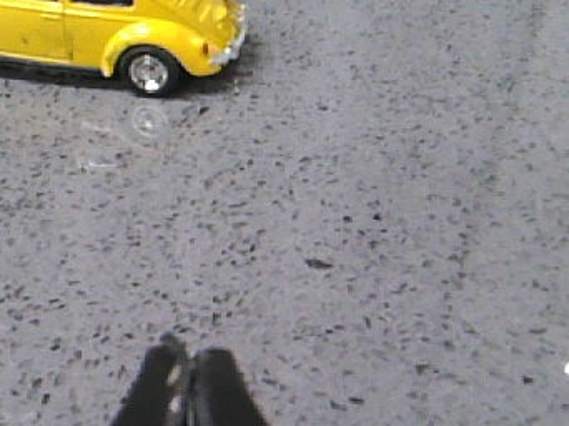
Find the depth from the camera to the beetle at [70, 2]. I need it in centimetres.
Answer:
I'd estimate 22.8 centimetres.
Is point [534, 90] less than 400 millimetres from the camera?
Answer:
yes
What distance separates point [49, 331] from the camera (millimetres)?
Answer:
The camera is 170 millimetres from point [49, 331].
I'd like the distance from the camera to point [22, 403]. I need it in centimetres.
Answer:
Somewhere near 15.6 centimetres.
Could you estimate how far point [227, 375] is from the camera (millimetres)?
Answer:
Roughly 103 millimetres from the viewpoint.
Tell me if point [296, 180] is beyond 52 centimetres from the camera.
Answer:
no
